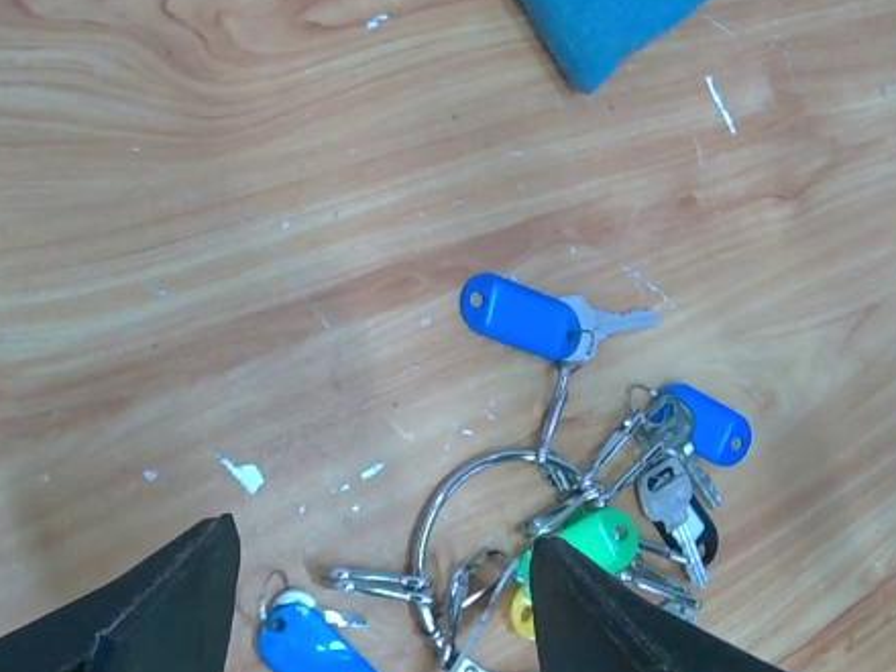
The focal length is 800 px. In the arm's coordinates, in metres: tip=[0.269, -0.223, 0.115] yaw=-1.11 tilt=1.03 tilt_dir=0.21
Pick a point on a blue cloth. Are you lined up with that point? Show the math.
Blue cloth: pixel (595, 5)
Going straight down, the gripper lands at: (251, 540)
Offset right in the picture ≈ 0.109 m
Offset up in the picture ≈ 0.194 m
Picture right, in the arm's axes = (cos(yaw), sin(yaw)) = (cos(-1.11), sin(-1.11)) = (0.445, -0.896)
Picture up, in the arm's axes = (-sin(yaw), cos(yaw)) = (0.896, 0.445)
Move = offset right × picture right + offset up × picture up = 0.109 × (0.445, -0.896) + 0.194 × (0.896, 0.445) = (0.222, -0.011) m
Goal = tip + move = (0.269, -0.223) + (0.222, -0.011) = (0.491, -0.234) m
Length of the move = √(0.222² + (-0.011)²) = 0.222 m
Lined up (within 0.02 m)? 0.222 ≥ 0.02, so no
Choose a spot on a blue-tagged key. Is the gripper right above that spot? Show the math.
Blue-tagged key: pixel (721, 430)
Going straight down, the gripper lands at: (251, 540)
Offset right in the picture ≈ 0.183 m
Offset up in the picture ≈ 0.047 m
Picture right, in the arm's axes = (cos(yaw), sin(yaw)) = (cos(-1.11), sin(-1.11)) = (0.445, -0.896)
Picture up, in the arm's axes = (-sin(yaw), cos(yaw)) = (0.896, 0.445)
Move = offset right × picture right + offset up × picture up = 0.183 × (0.445, -0.896) + 0.047 × (0.896, 0.445) = (0.124, -0.143) m
Goal = tip + move = (0.269, -0.223) + (0.124, -0.143) = (0.393, -0.366) m
Length of the move = √(0.124² + (-0.143)²) = 0.189 m
Lined up (within 0.02 m)? 0.189 ≥ 0.02, so no
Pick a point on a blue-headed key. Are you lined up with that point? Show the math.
Blue-headed key: pixel (504, 310)
Going straight down, the gripper lands at: (251, 540)
Offset right in the picture ≈ 0.083 m
Offset up in the picture ≈ 0.082 m
Picture right, in the arm's axes = (cos(yaw), sin(yaw)) = (cos(-1.11), sin(-1.11)) = (0.445, -0.896)
Picture up, in the arm's axes = (-sin(yaw), cos(yaw)) = (0.896, 0.445)
Move = offset right × picture right + offset up × picture up = 0.083 × (0.445, -0.896) + 0.082 × (0.896, 0.445) = (0.110, -0.038) m
Goal = tip + move = (0.269, -0.223) + (0.110, -0.038) = (0.379, -0.261) m
Length of the move = √(0.110² + (-0.038)²) = 0.116 m
Lined up (within 0.02 m)? 0.116 ≥ 0.02, so no
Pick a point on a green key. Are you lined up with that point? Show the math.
Green key: pixel (603, 534)
Going straight down, the gripper lands at: (251, 540)
Offset right in the picture ≈ 0.124 m
Offset up in the picture ≈ 0.005 m
Picture right, in the arm's axes = (cos(yaw), sin(yaw)) = (cos(-1.11), sin(-1.11)) = (0.445, -0.896)
Picture up, in the arm's axes = (-sin(yaw), cos(yaw)) = (0.896, 0.445)
Move = offset right × picture right + offset up × picture up = 0.124 × (0.445, -0.896) + 0.005 × (0.896, 0.445) = (0.060, -0.109) m
Goal = tip + move = (0.269, -0.223) + (0.060, -0.109) = (0.329, -0.332) m
Length of the move = √(0.060² + (-0.109)²) = 0.124 m
Lined up (within 0.02 m)? 0.124 ≥ 0.02, so no
